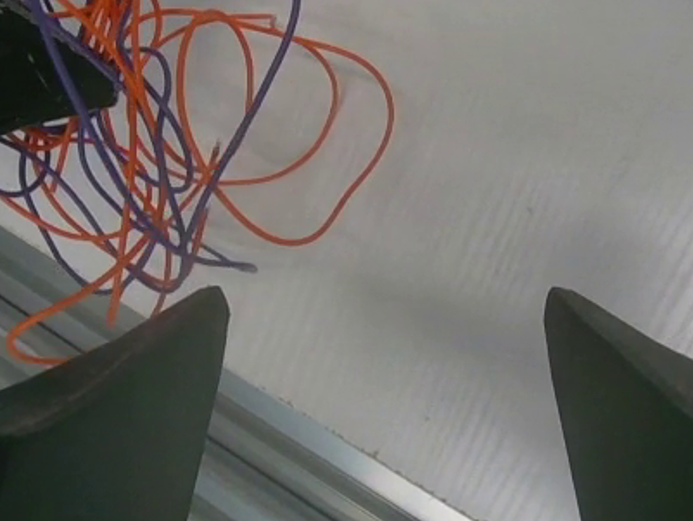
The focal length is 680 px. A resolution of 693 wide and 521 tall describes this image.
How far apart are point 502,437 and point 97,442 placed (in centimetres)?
16.8

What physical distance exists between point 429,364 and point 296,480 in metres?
0.068

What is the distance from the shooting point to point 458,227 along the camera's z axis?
9.25 inches

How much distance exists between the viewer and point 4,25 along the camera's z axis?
0.560 ft

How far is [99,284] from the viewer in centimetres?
27.7

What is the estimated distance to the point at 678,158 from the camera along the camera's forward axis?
0.212 meters

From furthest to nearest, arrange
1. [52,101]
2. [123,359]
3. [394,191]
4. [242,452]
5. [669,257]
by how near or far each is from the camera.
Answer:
[242,452], [394,191], [669,257], [52,101], [123,359]

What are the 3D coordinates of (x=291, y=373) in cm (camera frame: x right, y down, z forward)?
(-2.0, 4.0, 25.5)

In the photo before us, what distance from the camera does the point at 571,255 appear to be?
22.3 centimetres

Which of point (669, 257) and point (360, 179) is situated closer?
point (669, 257)

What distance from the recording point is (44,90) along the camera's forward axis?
0.619 ft

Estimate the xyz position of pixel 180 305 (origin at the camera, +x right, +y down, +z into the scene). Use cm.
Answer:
(-3.2, 0.8, 13.5)

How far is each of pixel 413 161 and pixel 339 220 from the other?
0.034 meters

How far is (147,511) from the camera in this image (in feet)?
0.359

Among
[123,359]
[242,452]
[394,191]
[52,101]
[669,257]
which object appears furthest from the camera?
[242,452]

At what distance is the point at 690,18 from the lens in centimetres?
21.1

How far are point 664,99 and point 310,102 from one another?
123mm

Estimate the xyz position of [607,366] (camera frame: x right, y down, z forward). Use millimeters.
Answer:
(43, 17, 110)

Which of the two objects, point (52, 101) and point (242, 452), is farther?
point (242, 452)

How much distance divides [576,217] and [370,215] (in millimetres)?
71

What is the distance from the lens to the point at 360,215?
0.807 feet

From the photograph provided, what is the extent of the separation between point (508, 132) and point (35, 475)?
0.190m

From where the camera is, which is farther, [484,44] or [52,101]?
[484,44]
